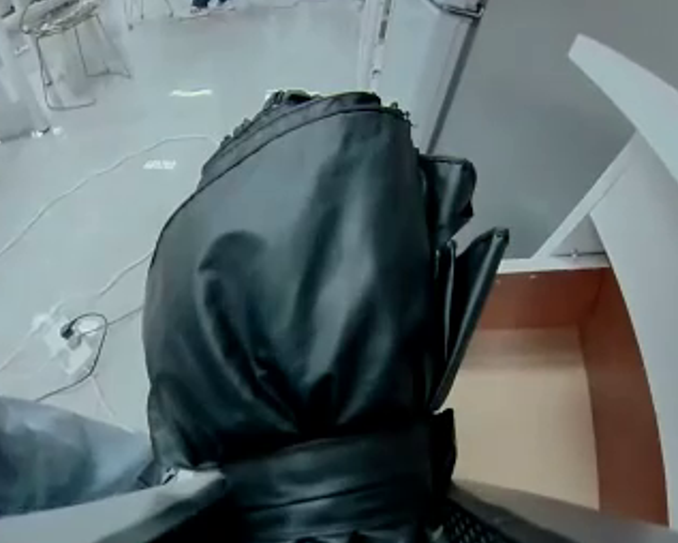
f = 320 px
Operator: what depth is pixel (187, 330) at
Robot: roughly 7.8 centimetres
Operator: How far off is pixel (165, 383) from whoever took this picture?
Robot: roughly 8.1 centimetres
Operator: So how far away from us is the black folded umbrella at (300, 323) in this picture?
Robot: roughly 7.3 centimetres
